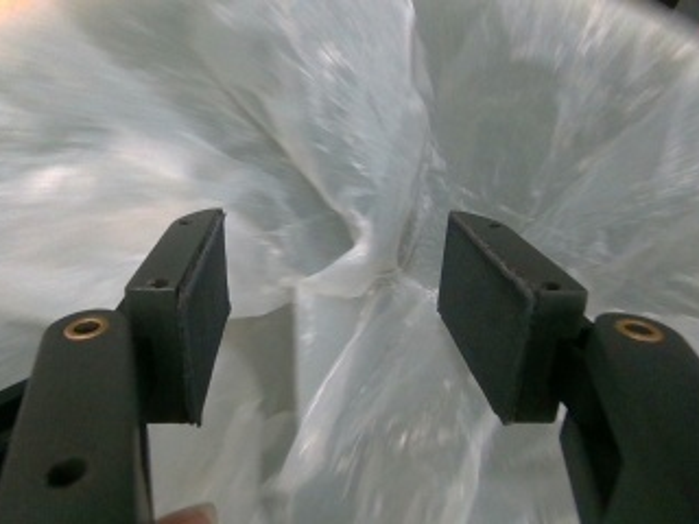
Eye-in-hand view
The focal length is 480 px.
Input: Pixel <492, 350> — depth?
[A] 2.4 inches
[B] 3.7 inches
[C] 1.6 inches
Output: B
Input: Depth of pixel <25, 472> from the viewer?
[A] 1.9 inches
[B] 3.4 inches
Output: A
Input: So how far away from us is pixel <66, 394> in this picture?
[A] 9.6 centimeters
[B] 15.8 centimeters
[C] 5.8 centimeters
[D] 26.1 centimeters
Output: C
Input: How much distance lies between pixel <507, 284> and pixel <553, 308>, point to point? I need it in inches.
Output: 0.4 inches
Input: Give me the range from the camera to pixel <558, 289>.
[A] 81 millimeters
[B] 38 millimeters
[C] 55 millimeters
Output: A
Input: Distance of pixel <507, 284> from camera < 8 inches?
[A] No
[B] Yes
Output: B
